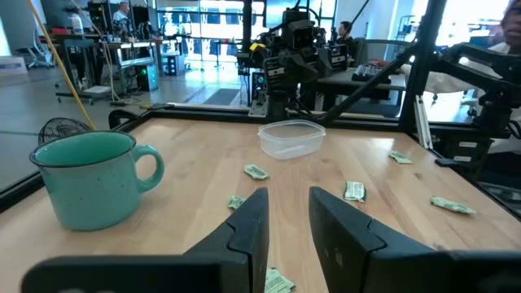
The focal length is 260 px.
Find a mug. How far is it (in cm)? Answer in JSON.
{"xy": [80, 175], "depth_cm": 28.7}
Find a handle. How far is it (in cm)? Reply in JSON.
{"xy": [142, 150], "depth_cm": 36.2}
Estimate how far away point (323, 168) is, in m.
0.518
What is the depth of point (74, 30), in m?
3.784
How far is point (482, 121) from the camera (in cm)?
66.1
